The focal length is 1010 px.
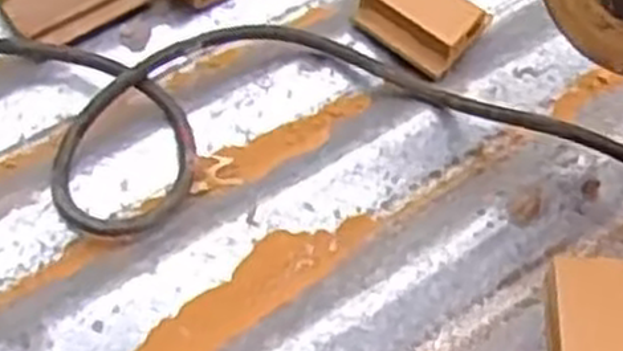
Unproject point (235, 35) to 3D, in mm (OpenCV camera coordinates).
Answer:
(-44, -82, 590)

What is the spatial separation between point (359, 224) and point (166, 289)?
0.350 ft

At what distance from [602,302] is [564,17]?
0.13 m

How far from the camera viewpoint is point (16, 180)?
573 mm

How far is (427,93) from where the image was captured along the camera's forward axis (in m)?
0.58

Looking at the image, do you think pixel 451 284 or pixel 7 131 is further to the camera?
pixel 7 131

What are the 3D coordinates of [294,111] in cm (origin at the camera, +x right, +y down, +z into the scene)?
(-0.9, -3.7, 59.1)

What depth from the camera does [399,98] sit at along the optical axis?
1.926 feet

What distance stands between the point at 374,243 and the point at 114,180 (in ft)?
0.48

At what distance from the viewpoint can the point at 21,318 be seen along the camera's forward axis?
0.51 metres

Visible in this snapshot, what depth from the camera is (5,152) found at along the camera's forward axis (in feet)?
1.93

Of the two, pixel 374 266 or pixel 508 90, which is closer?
pixel 374 266

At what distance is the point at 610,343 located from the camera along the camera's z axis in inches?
17.18

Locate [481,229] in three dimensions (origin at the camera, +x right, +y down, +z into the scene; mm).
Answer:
(90, 29, 532)

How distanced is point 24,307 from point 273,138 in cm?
16.1

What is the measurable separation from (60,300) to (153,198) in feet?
0.26

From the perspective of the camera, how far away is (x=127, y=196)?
0.56 meters

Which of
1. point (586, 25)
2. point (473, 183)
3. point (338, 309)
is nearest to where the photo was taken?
point (586, 25)

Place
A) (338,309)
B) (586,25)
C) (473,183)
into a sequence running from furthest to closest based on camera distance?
1. (473,183)
2. (338,309)
3. (586,25)

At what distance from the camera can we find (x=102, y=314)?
511 mm

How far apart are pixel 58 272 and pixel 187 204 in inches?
2.85

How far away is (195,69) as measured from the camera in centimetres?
61.7

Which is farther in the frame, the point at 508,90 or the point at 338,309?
the point at 508,90
